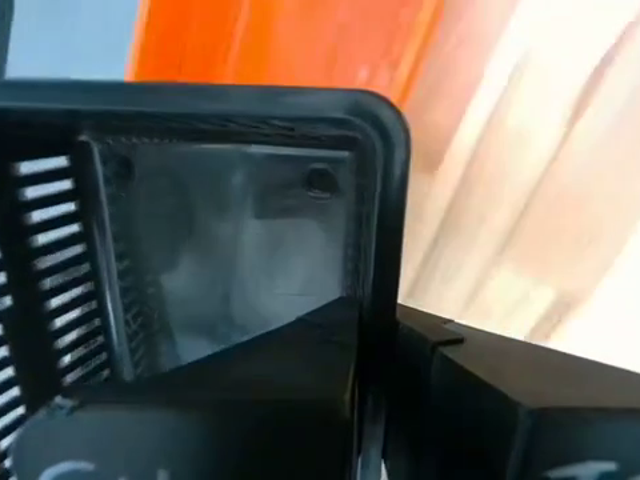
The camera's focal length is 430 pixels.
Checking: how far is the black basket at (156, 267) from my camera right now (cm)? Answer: 21.2
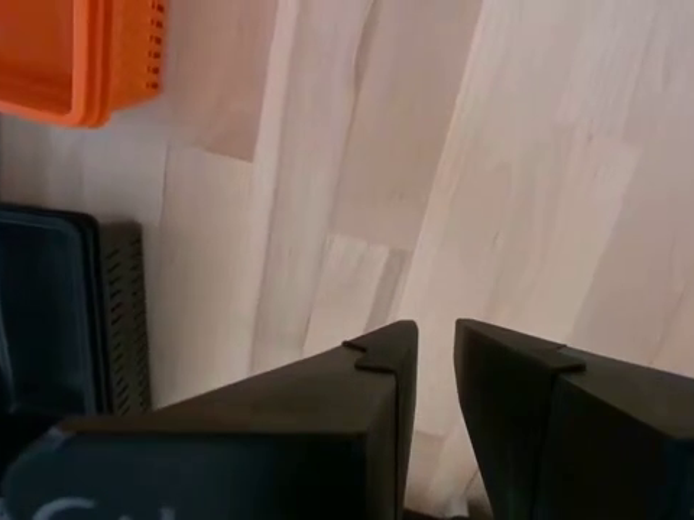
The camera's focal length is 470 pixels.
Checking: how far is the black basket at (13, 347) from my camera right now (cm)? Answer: 29.6
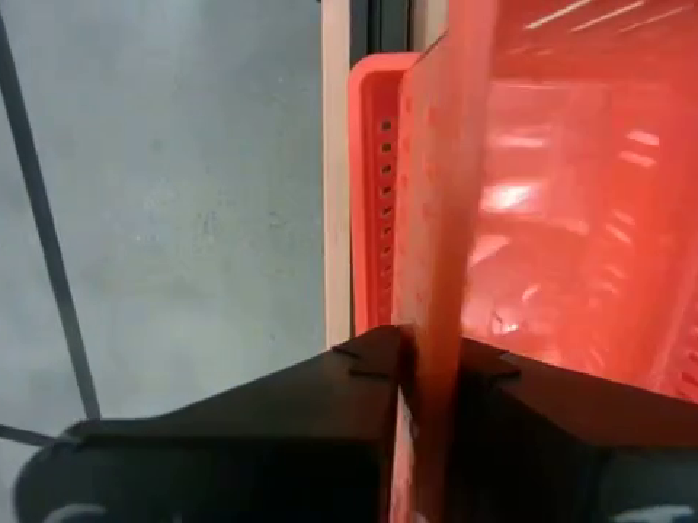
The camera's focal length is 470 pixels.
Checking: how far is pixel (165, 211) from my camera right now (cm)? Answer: 104.8
